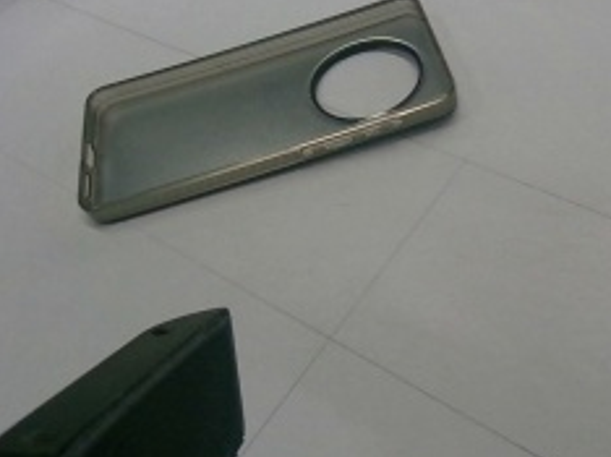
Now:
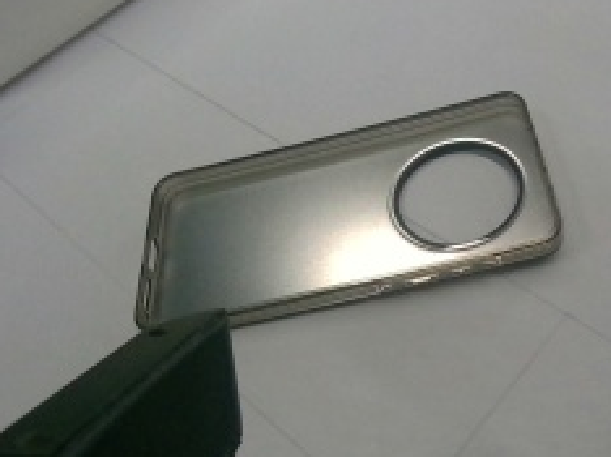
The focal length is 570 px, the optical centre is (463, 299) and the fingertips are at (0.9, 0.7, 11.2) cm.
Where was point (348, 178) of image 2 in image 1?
[267, 79]
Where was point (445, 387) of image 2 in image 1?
[364, 225]
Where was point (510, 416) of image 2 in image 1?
[422, 239]
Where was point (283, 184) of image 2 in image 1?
[208, 90]
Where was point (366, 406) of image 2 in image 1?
[298, 247]
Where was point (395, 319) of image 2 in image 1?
[317, 181]
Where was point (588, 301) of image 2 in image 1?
[483, 147]
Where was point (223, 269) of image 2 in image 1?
[159, 161]
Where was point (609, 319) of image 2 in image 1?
[501, 159]
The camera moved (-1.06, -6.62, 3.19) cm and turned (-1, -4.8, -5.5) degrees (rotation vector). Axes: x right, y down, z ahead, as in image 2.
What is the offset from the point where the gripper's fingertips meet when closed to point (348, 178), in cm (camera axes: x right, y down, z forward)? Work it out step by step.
In image 1: (267, 79)
Lens distortion: small
With the camera's turn undone = (267, 79) rotated by (1, 4.8, 5.5) degrees = (340, 57)
Disparity in y = 57 - 178 = -121 px
Pixels from centre = 57 - 299 = -242 px
Depth = (focal length * move down - pixels from centre * move ahead) / disparity = (570 * (-6.62) - (-242) * 3.19) / (-121) = (-3773.4 - (-771.98)) / (-121) = -3001.42 / (-121) = 24.8 cm
Right of the camera = (x - centre x) * depth / focal length = (348 - 463) * 24.8 / 570 = -5.0 cm
Down from the camera = (y - centre y) * depth / focal length = (178 - 299) * 24.8 / 570 = -5.3 cm
From the fingertips = (right, down, depth) - fingertips = (-5.0, -5.3, 24.8) - (0.9, 0.7, 11.2) = (-5.9, -6.0, 13.6) cm
Between the fingers? no
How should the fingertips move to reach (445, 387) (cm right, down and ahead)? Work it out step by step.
In image 1: (364, 225)
Lens distortion: small
With the camera's turn undone = (364, 225) rotated by (1, 4.8, 5.5) degrees = (420, 209)
Disparity in y = 209 - 387 = -178 px
Pixels from centre = 209 - 299 = -90 px
Depth = (focal length * move down - pixels from centre * move ahead) / disparity = (570 * (-6.62) - (-90) * 3.19) / (-178) = (-3773.4 - (-287.1)) / (-178) = -3486.3 / (-178) = 19.6 cm
Right of the camera = (x - centre x) * depth / focal length = (445 - 463) * 19.6 / 570 = -0.6 cm
Down from the camera = (y - centre y) * depth / focal length = (387 - 299) * 19.6 / 570 = 3.0 cm
From the fingertips = (right, down, depth) - fingertips = (-0.6, 3.0, 19.6) - (0.9, 0.7, 11.2) = (-1.5, 2.3, 8.4) cm
Between the fingers? no
